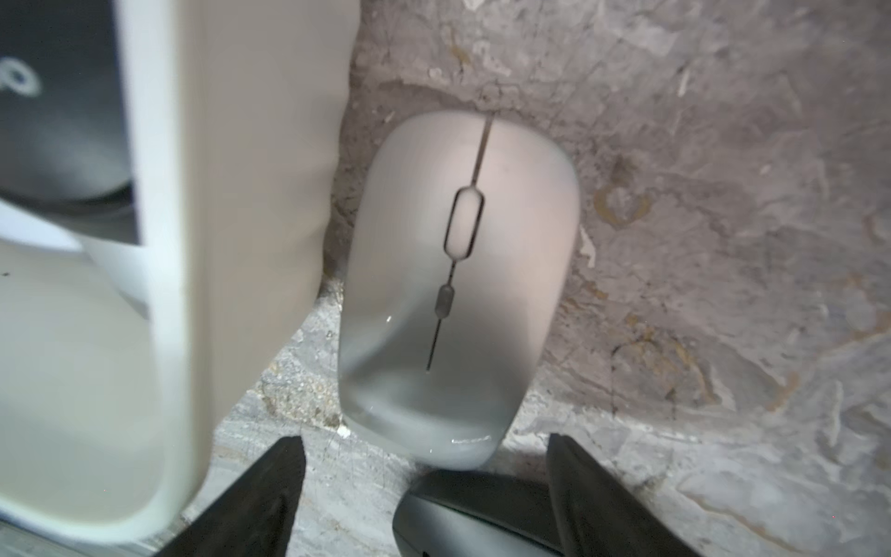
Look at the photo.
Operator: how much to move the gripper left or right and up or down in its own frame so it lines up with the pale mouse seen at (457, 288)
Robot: 0.007 m to the right / 0.050 m up
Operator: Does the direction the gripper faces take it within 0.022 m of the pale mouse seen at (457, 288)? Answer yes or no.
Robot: no
